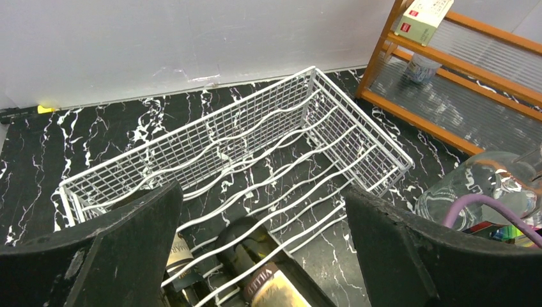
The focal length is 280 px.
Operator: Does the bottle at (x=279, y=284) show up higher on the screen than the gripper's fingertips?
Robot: no
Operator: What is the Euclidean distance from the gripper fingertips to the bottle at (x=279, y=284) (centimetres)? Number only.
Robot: 19.2
